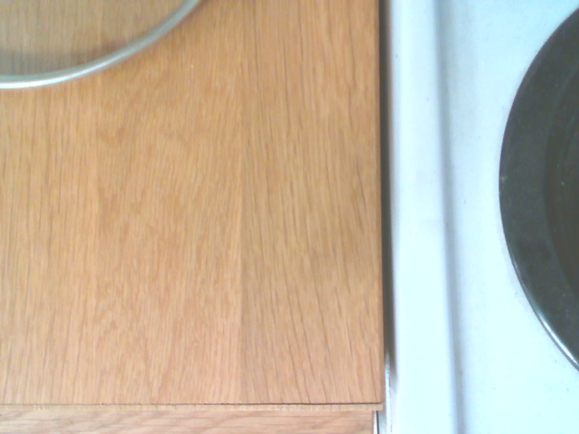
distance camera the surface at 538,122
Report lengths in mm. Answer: 206 mm.
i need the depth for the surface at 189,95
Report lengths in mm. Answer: 207 mm.
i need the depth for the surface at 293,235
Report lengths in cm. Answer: 20.1 cm.
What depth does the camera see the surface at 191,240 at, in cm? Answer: 20.2 cm.
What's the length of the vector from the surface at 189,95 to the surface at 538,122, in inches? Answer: 5.1 in.
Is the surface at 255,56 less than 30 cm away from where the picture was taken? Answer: Yes.
